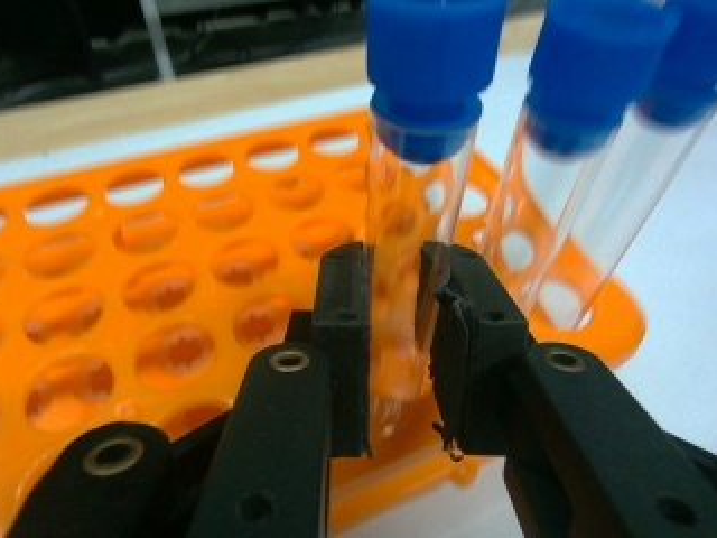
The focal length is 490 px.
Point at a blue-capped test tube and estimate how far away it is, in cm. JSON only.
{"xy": [433, 36], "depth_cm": 5.0}
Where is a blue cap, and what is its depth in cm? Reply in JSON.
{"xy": [603, 36], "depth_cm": 5.8}
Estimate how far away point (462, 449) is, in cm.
8.1
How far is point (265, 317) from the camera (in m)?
0.12
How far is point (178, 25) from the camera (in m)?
1.80
